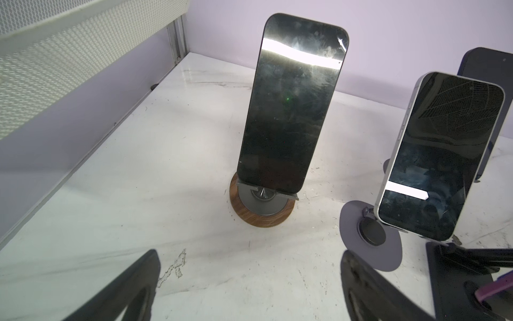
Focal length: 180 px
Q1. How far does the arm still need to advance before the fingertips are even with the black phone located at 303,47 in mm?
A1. ~113mm

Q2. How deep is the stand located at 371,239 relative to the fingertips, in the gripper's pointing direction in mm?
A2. ~102mm

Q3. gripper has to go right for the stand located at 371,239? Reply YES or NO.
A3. YES

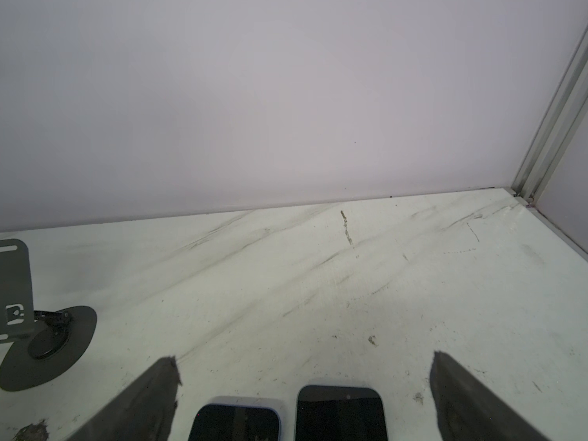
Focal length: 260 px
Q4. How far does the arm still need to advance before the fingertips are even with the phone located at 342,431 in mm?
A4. ~50mm

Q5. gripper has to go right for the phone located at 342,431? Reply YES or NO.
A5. YES

